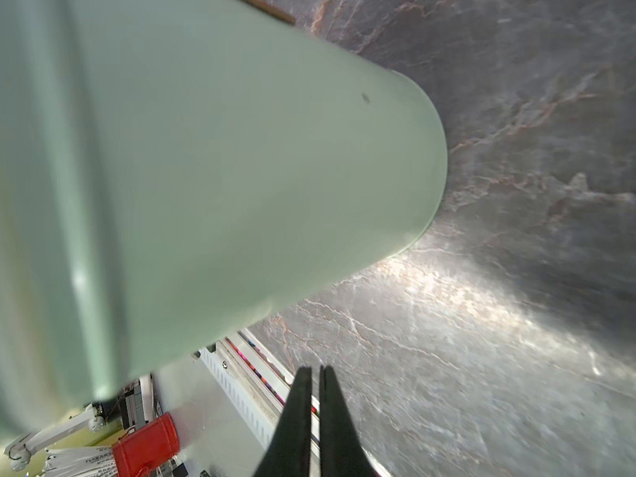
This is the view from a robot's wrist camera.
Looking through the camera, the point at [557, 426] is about 118 mm away.
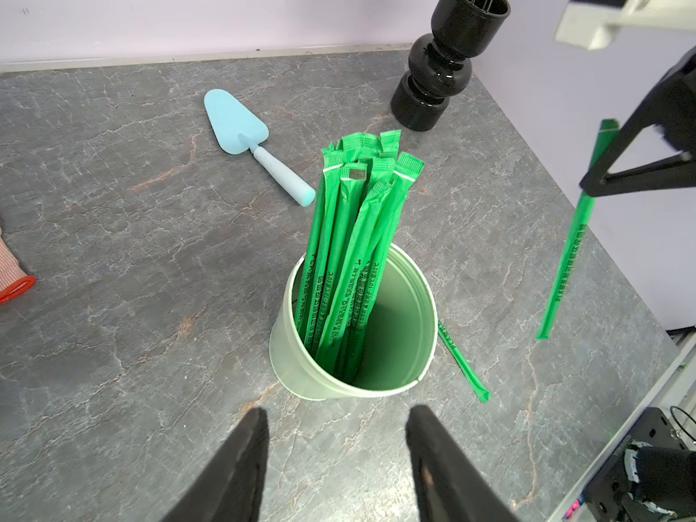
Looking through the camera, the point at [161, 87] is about 393 mm away.
